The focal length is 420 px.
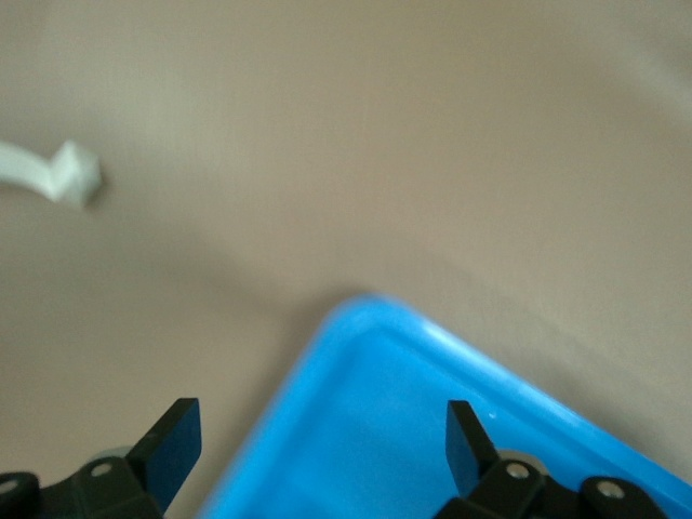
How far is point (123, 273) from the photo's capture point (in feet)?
0.897

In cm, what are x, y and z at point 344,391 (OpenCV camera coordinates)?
(-0.3, 8.5, 27.9)

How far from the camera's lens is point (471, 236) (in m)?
0.284

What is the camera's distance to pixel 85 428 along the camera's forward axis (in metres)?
0.274

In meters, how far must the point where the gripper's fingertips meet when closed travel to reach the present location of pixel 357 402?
0.120

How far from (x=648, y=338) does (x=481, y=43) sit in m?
0.235

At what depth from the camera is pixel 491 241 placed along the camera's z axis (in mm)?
285

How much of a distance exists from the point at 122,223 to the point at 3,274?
83 millimetres

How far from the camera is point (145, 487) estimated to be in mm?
111

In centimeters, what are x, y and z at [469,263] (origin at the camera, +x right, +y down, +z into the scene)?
(8.2, -0.1, 28.4)

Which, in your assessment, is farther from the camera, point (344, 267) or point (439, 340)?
point (344, 267)

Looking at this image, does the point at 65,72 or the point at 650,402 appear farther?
the point at 650,402

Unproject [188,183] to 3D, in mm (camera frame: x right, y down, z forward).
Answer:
(-106, -53, 275)

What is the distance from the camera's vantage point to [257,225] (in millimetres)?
277

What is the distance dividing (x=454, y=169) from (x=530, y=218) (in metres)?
0.062

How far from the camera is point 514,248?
0.937 ft

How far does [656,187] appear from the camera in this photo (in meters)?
0.290

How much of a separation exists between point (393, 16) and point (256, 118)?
0.114 m

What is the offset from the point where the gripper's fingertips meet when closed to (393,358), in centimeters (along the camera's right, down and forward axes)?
(3.9, 0.1, 11.6)

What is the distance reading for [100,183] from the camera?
271 mm

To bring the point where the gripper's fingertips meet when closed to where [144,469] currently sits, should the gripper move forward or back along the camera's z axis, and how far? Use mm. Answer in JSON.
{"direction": "back", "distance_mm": 51}

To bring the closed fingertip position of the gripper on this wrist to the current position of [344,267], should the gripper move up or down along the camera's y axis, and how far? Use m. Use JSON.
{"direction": "up", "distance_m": 0.060}

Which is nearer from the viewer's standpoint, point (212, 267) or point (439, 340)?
point (439, 340)

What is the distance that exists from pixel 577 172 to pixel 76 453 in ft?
1.268

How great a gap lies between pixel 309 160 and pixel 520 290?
0.168 metres
